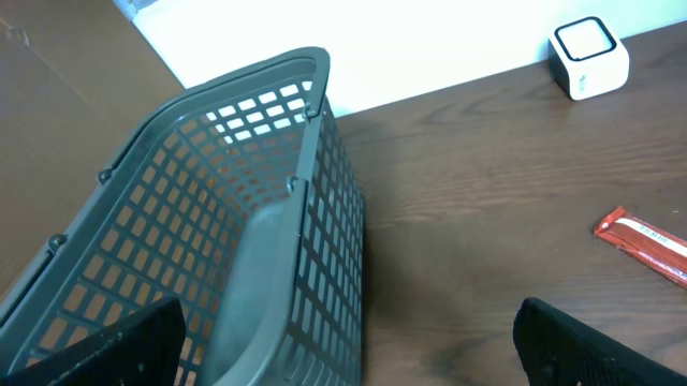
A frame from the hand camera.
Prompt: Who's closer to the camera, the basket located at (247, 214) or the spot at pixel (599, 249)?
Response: The spot at pixel (599, 249) is in front.

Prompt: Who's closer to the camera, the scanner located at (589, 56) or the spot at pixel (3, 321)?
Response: The spot at pixel (3, 321) is in front.

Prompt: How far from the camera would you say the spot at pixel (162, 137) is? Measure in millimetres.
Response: 514 millimetres from the camera.

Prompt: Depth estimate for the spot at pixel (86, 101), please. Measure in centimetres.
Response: Maybe 56.9 centimetres.

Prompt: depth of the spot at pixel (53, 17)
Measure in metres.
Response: Its depth is about 0.552 metres.

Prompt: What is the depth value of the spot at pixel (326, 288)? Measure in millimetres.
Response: Approximately 322 millimetres.

